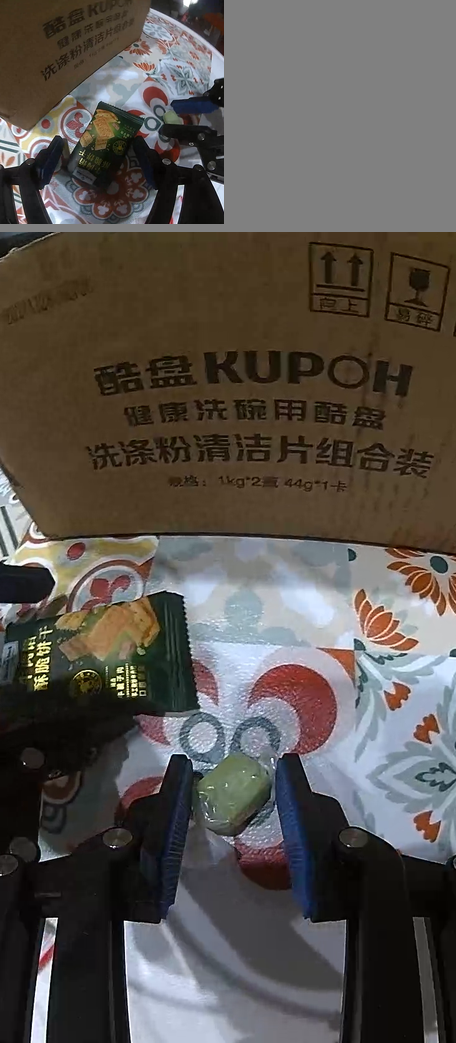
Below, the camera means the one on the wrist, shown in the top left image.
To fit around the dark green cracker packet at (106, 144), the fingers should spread 5 cm.
